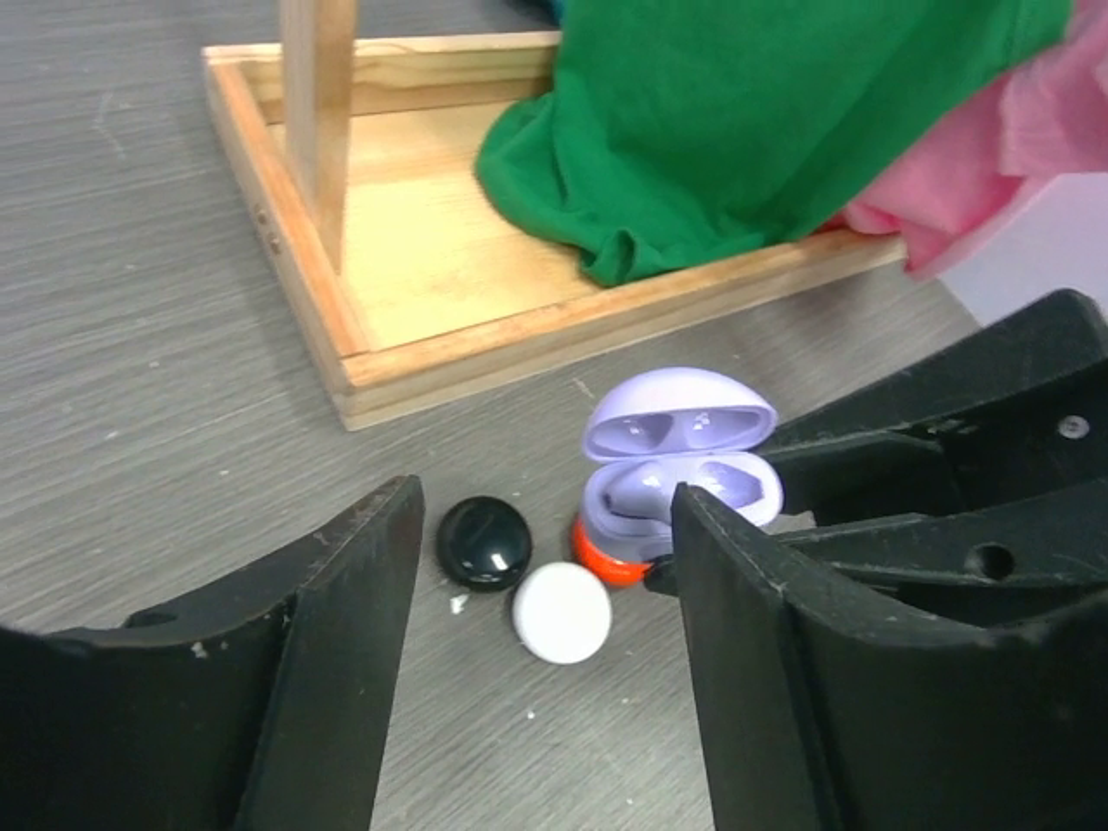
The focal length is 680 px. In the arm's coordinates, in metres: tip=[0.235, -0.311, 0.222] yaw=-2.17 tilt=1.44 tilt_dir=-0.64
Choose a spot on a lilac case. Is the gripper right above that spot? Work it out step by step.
Lilac case: pixel (676, 425)
Where the gripper would land: (414, 672)
Offset right in the picture ≈ 0.029 m
Offset up in the picture ≈ 0.019 m
Picture right, in the arm's axes = (cos(yaw), sin(yaw)) = (cos(-2.17), sin(-2.17)) = (-0.564, -0.826)
Picture up, in the arm's axes = (-sin(yaw), cos(yaw)) = (0.826, -0.564)
Move = offset right * picture right + offset up * picture up = 0.029 * (-0.564, -0.826) + 0.019 * (0.826, -0.564) = (-0.001, -0.035) m
Target = tip + move = (0.235, -0.311) + (-0.001, -0.035) = (0.234, -0.346) m
Length of the move = sqrt((-0.001)^2 + (-0.035)^2) = 0.035 m
Lined up (within 0.02 m)? 0.035 >= 0.02, so no
